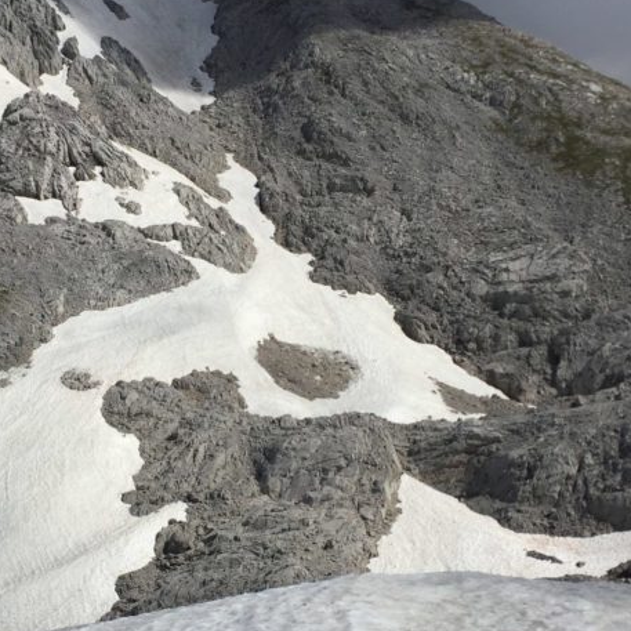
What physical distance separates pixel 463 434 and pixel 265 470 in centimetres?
1422

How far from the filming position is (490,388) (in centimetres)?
7642

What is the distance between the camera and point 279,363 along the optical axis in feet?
222

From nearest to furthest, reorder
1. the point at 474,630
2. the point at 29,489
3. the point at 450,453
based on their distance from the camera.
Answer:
the point at 474,630 → the point at 29,489 → the point at 450,453

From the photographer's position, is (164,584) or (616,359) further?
(616,359)

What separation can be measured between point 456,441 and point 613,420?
9.90m

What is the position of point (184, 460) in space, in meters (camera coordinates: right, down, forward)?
(-7.85, 8.68, 52.52)

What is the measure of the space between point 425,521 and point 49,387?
84.8 ft

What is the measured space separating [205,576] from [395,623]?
23.4m

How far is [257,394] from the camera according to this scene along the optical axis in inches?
2451

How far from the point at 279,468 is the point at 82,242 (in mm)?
31385

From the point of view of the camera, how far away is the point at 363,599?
19947 mm

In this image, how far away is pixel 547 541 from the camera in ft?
176

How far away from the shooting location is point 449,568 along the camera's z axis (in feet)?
162

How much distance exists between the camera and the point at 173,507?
49.0m

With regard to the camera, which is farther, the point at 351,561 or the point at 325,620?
the point at 351,561

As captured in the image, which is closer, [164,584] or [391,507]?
[164,584]

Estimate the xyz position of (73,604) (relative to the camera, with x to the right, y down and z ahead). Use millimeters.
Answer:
(-11526, 13775, 41108)

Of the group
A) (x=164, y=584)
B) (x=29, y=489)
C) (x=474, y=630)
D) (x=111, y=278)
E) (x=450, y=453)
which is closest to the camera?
(x=474, y=630)

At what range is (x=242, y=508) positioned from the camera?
4912 centimetres

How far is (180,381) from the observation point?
60.3m

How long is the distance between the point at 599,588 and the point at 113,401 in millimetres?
39593

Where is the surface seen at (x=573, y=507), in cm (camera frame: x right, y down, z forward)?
(1578, 1181, 5505)
